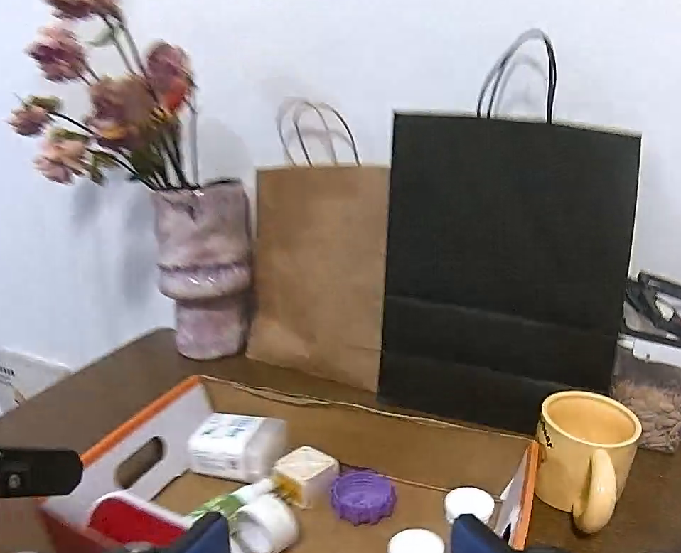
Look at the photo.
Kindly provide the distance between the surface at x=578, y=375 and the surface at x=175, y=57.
around 54.8 centimetres
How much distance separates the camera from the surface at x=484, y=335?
around 53.7 centimetres
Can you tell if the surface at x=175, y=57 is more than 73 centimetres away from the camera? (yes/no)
no
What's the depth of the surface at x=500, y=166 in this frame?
around 49.9 centimetres
